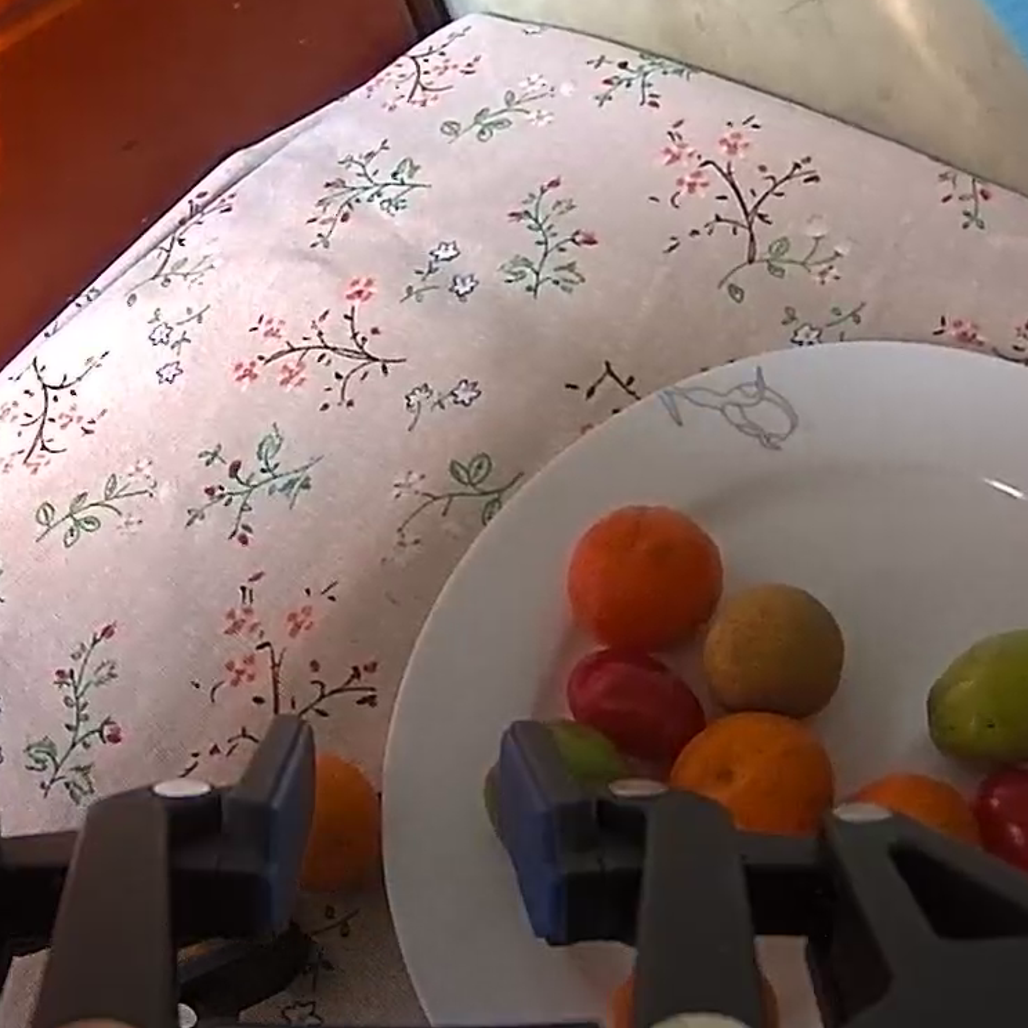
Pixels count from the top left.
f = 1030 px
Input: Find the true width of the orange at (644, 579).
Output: around 3.3 centimeters
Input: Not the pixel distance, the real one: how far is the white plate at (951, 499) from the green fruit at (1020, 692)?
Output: around 6.1 centimeters
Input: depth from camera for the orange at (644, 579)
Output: around 20.5 centimeters
